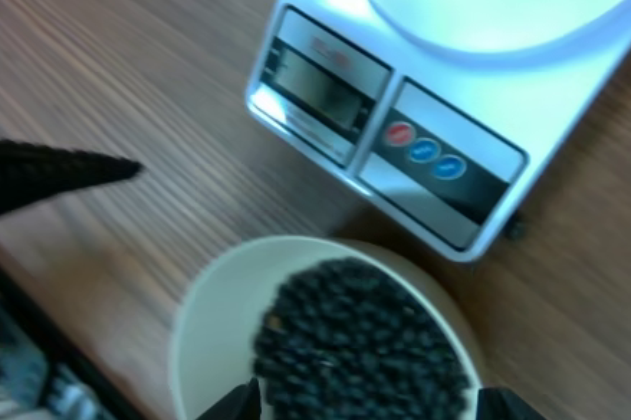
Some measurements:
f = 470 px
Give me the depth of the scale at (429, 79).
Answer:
~20.8 cm
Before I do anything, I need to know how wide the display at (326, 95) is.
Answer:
~1.8 cm
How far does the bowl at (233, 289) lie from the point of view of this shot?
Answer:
~24.9 cm
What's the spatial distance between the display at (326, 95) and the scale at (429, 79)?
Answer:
~5.4 cm
